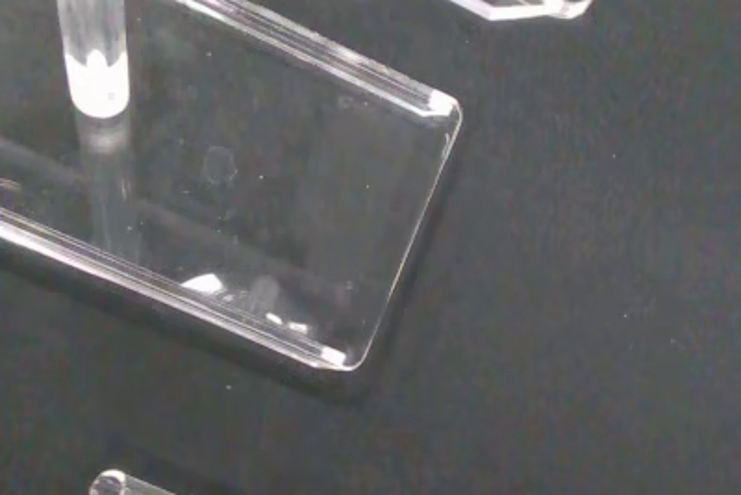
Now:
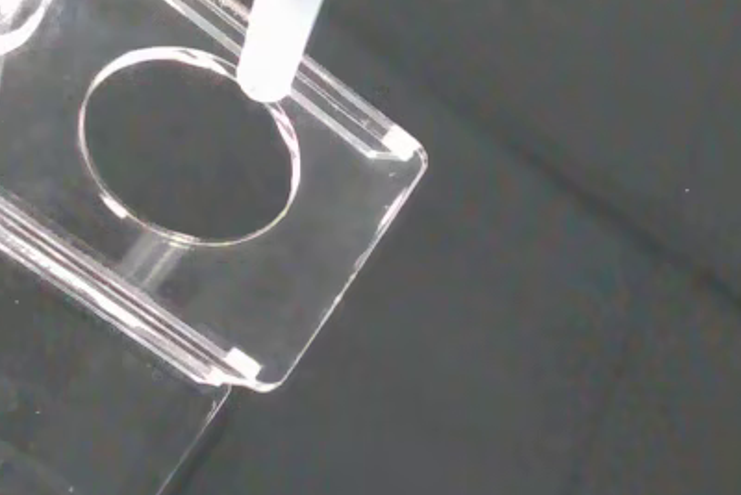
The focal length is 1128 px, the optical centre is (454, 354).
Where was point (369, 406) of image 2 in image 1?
[604, 182]
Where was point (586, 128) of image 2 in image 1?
out of view
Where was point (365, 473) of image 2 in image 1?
[610, 263]
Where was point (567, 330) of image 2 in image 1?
out of view
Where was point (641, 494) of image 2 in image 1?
out of view
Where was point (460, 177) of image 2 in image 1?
out of view
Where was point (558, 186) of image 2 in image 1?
out of view
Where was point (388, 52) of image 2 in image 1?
out of view
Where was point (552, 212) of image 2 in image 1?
out of view
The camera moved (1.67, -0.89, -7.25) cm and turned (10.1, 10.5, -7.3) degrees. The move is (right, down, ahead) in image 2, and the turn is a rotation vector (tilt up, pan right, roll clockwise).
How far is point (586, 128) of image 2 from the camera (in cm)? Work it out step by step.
Match in image 1: out of view, so can't triangulate
Depth ≈ 55.9 cm
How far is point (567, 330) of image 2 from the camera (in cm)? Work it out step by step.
Match in image 1: out of view, so can't triangulate
Depth ≈ 50.9 cm
